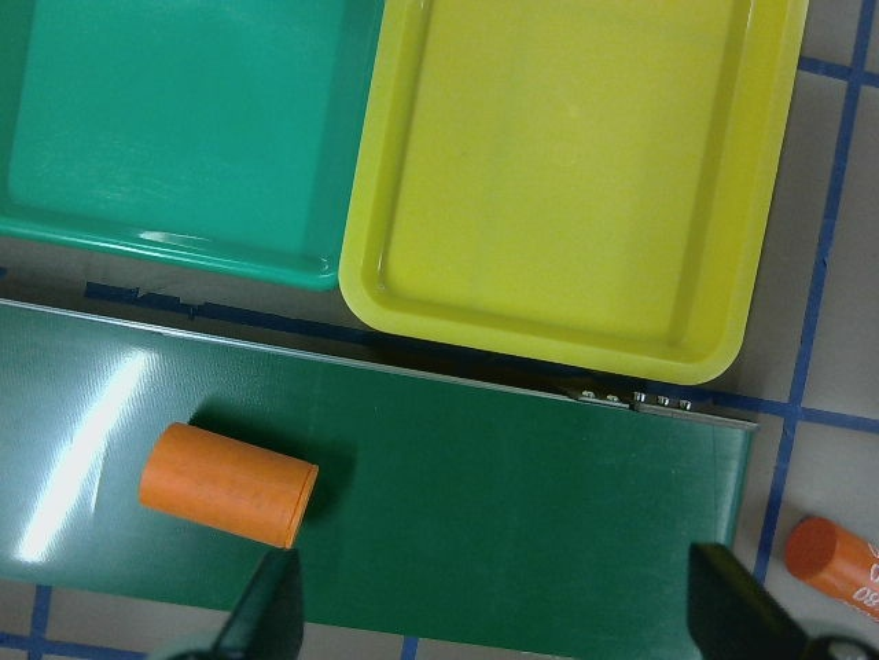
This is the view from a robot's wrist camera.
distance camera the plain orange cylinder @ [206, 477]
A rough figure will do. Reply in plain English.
The depth of the plain orange cylinder @ [206, 477] is 33cm.
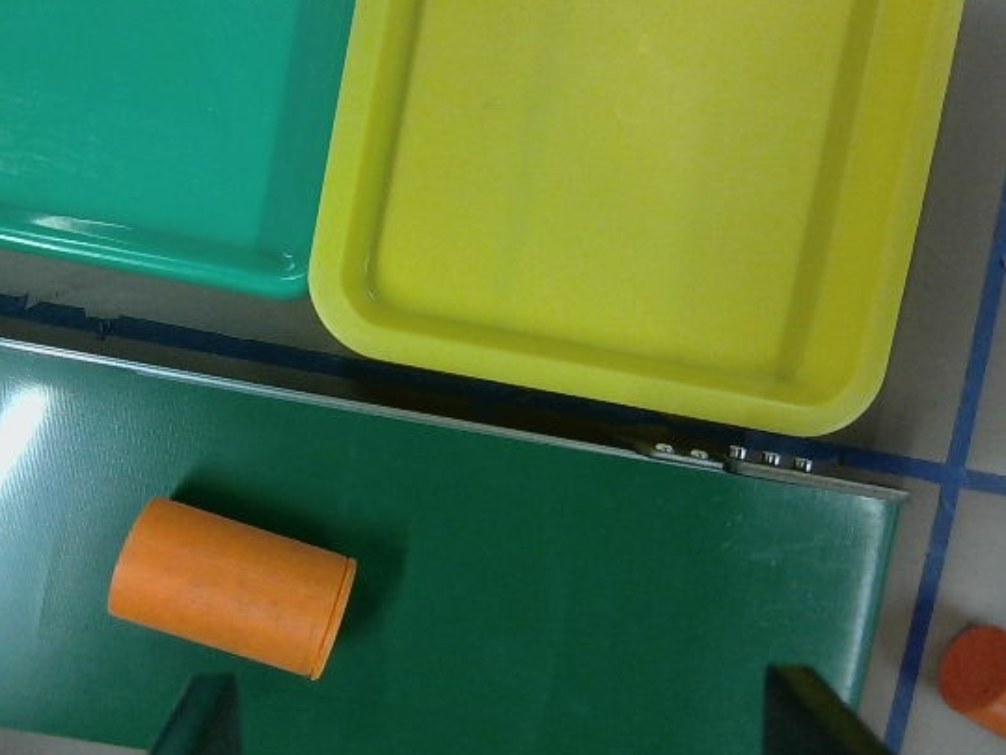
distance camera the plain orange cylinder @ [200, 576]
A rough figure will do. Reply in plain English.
The depth of the plain orange cylinder @ [200, 576] is 31cm.
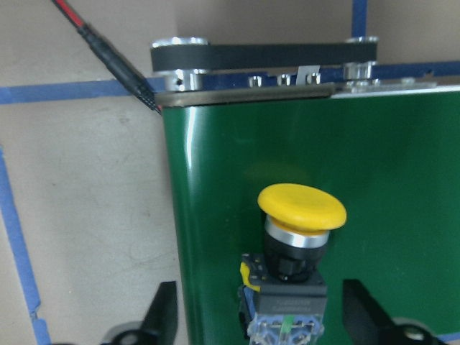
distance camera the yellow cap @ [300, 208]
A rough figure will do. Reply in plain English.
The depth of the yellow cap @ [300, 208] is 15cm.
